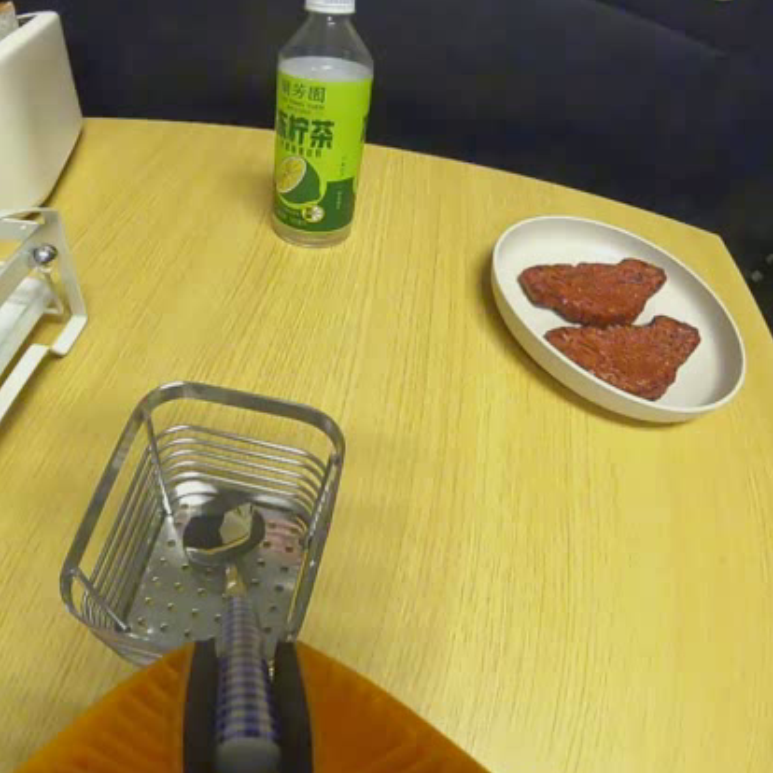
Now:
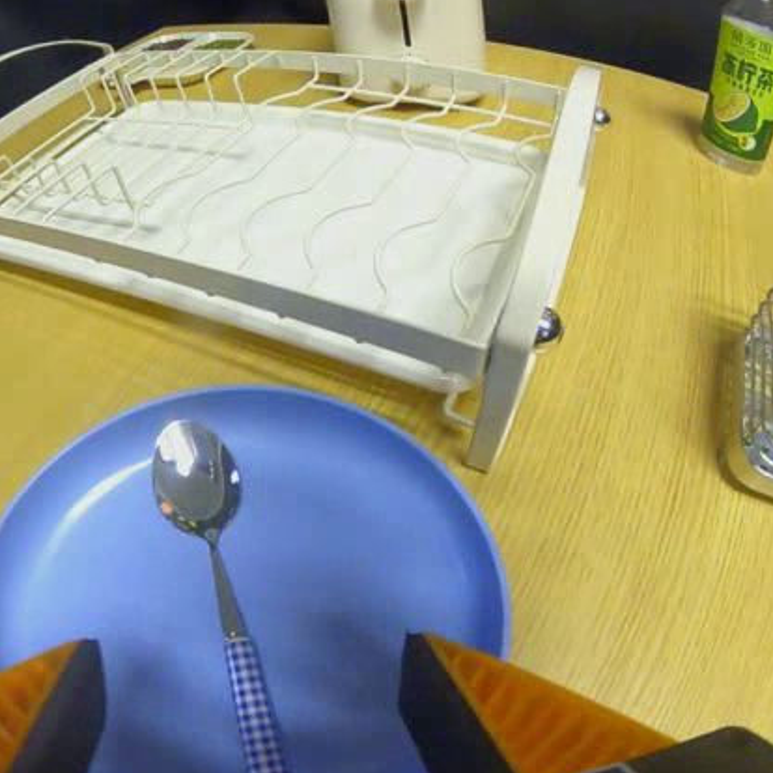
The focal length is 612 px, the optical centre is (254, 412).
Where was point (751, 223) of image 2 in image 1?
[297, 314]
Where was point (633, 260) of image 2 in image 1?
[100, 400]
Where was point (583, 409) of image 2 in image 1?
out of view
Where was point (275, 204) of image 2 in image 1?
out of view
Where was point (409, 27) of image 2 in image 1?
out of view
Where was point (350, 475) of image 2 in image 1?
out of view
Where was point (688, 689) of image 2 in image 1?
out of view
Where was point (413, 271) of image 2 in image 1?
out of view
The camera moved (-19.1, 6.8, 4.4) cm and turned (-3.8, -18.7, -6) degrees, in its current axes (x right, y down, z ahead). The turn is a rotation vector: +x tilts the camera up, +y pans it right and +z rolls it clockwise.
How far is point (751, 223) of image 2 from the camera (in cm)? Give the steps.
Same point in image 1: (297, 314)
Lens distortion: too large to triangulate
Estimated depth ≈ 29.5 cm
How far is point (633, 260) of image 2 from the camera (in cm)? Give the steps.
Same point in image 1: (100, 400)
Lens distortion: too large to triangulate
Estimated depth ≈ 29.4 cm
